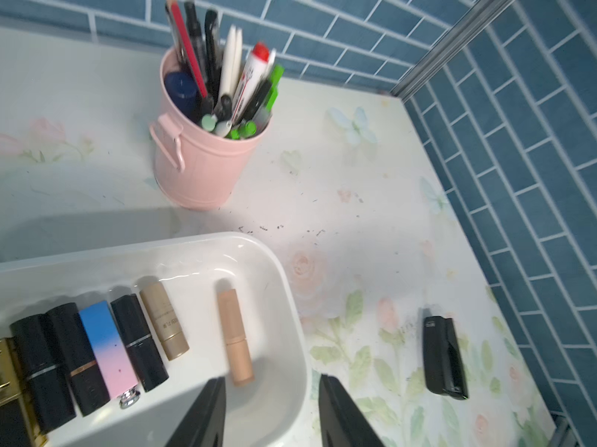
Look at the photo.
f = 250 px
- depth reading for the pink pen cup at column 201, row 166 (centimeters): 21.5
- depth reading for the spot at pixel column 88, row 93 (centimeters): 26.6
- depth reading for the spot at pixel column 30, row 420 (centimeters): 14.1
- depth reading for the spot at pixel column 470, row 398 (centimeters): 41.7
- depth reading for the peach lipstick at column 235, row 336 (centimeters): 23.9
- depth reading for the spot at pixel column 135, row 178 (centimeters): 25.8
